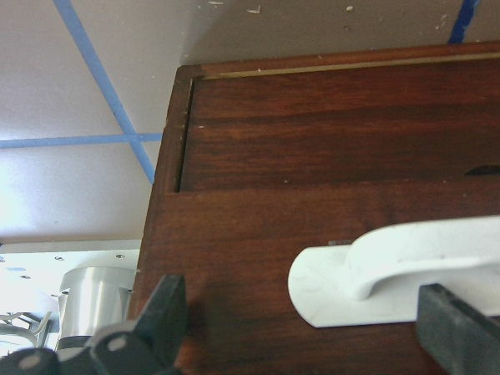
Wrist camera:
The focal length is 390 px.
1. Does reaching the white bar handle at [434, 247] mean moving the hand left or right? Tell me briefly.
Should be right.
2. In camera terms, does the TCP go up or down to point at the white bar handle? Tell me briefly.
Up from the camera's view.
